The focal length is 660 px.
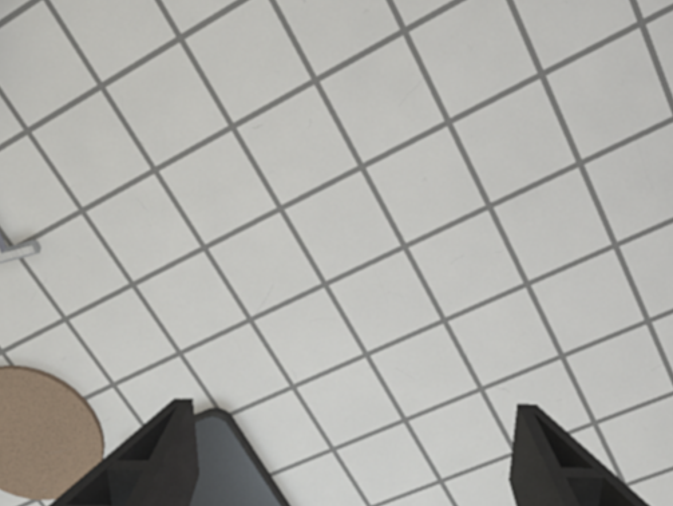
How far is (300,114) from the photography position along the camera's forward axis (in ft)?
1.038

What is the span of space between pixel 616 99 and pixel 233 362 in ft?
0.772

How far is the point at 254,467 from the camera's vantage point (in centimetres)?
38.1

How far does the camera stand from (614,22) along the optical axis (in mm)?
290

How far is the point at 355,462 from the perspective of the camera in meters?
0.384

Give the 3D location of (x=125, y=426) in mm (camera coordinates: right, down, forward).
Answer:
(-124, 101, 389)

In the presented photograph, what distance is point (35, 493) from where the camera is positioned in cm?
40.7

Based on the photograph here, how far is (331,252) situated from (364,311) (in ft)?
0.122

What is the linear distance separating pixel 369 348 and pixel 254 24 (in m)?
0.174

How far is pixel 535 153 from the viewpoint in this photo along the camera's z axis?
31.3 cm

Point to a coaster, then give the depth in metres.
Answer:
(26, 431), 0.391 metres

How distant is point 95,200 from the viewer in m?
0.341

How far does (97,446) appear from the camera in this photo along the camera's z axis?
39.1 cm

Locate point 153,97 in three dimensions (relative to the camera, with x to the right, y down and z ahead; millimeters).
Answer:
(-88, -75, 320)

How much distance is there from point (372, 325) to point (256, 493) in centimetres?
12.6
